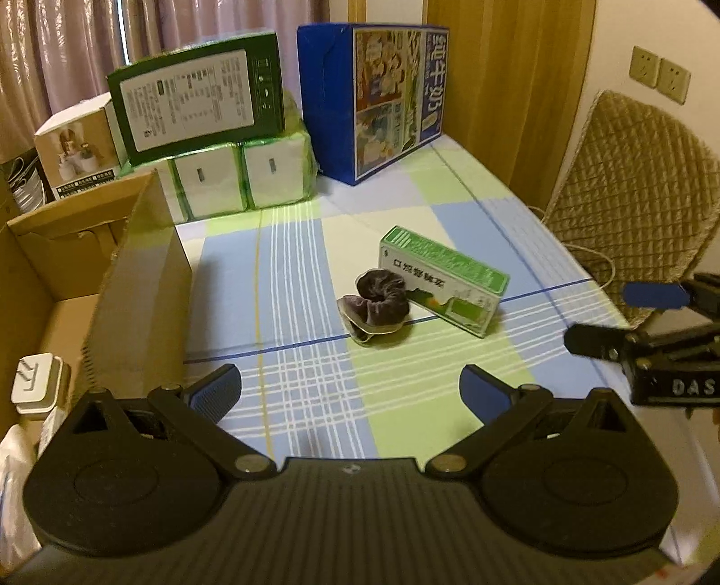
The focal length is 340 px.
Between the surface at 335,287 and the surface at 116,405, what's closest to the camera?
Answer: The surface at 116,405
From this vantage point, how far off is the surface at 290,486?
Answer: ~5.3 centimeters
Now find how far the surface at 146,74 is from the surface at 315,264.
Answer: ~29.6 centimeters
